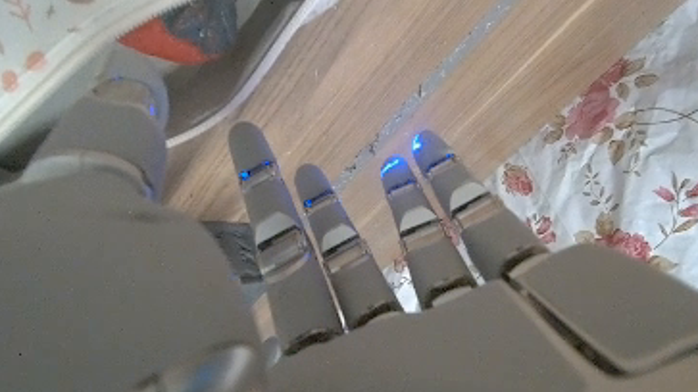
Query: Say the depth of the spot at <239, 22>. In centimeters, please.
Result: ~17.9 centimeters
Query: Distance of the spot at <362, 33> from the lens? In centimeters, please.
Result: ~25.9 centimeters
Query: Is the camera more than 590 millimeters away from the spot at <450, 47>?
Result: no
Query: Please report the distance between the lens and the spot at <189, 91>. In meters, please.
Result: ~0.186 meters
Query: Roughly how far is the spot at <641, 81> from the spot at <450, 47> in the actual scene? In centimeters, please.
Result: ~28.2 centimeters
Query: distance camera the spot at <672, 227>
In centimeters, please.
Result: ~41.2 centimeters
